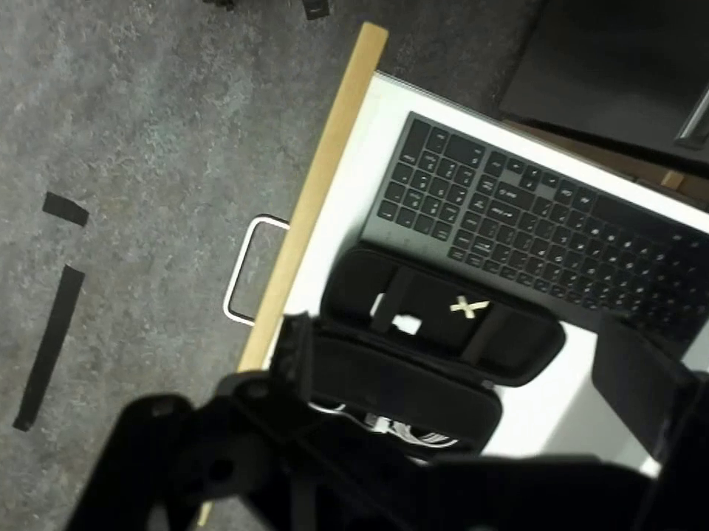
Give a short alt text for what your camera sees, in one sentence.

An open drawer seen from above, holding a keyboard and an unzipped black case with cables inside.

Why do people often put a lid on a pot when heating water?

The lid traps heat and steam, so the water boils faster.

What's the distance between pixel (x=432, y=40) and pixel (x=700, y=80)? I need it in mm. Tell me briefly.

In the real scene, pixel (x=432, y=40) and pixel (x=700, y=80) are separated by 703 millimetres, point to point.

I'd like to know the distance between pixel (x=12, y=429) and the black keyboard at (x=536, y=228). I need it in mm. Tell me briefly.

A string stretched from pixel (x=12, y=429) to the black keyboard at (x=536, y=228) would measure 1501 millimetres.

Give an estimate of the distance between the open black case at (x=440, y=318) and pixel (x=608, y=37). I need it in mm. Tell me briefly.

Going straight from the open black case at (x=440, y=318) to pixel (x=608, y=37) covers 502 millimetres.

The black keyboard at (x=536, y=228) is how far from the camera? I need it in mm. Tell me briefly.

The range from the camera to the black keyboard at (x=536, y=228) is 521 millimetres.

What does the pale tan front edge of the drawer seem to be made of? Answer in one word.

Wood

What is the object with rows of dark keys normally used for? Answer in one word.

Typing

